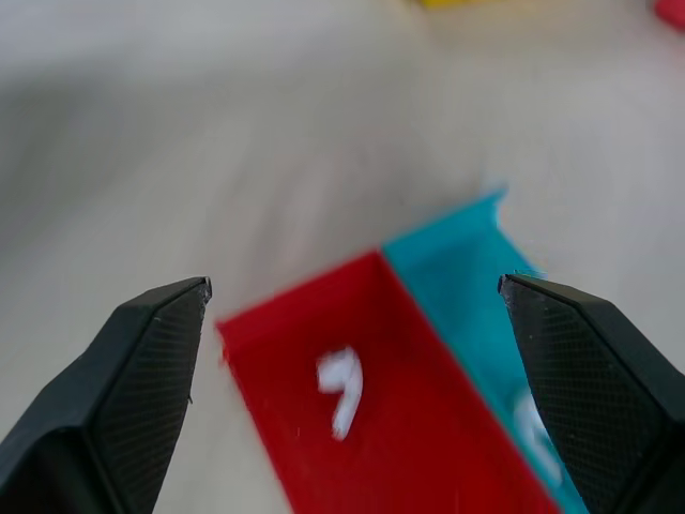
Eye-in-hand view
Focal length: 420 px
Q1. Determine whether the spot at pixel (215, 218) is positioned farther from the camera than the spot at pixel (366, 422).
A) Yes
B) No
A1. A

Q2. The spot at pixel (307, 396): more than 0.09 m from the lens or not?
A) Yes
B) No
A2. A

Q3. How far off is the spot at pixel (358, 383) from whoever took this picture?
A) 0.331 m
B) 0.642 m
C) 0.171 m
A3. C

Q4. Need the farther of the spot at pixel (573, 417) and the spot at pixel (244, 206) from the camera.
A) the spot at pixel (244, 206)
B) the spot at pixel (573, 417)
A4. A

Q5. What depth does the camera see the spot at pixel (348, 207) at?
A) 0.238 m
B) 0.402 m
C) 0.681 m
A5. A

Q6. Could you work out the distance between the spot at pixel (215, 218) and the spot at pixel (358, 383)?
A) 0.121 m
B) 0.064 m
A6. A

